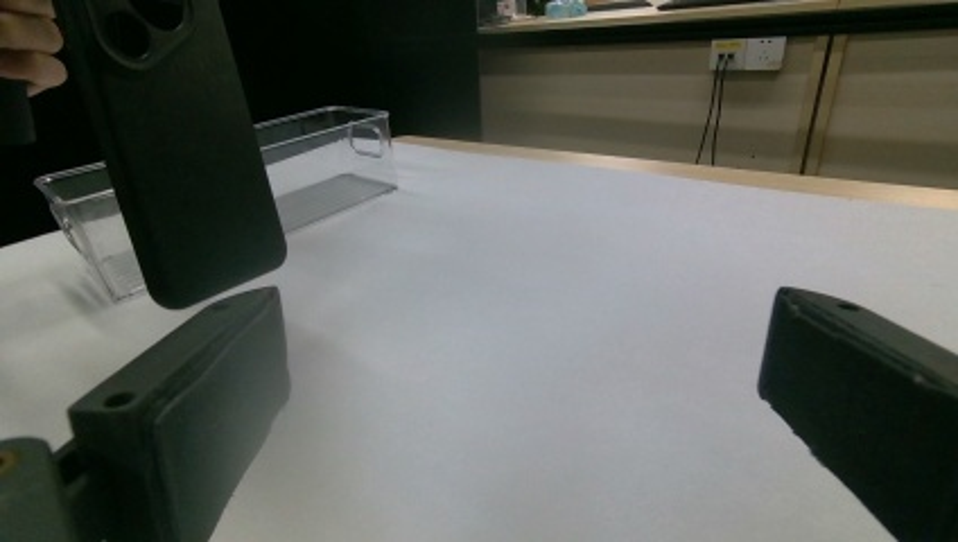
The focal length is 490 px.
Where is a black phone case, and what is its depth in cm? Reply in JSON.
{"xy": [150, 55], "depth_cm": 20.0}
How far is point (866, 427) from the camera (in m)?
0.070
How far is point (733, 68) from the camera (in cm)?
133.6
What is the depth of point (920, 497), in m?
0.064
